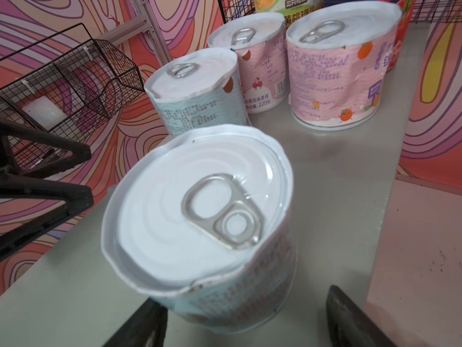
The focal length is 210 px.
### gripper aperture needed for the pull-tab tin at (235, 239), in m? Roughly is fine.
My estimate is 0.02 m.

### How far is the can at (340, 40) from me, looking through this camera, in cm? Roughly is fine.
Approximately 14 cm.

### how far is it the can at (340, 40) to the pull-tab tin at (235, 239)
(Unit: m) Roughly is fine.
Straight line: 0.14 m.

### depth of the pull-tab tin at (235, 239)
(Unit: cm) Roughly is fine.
Maybe 7 cm.

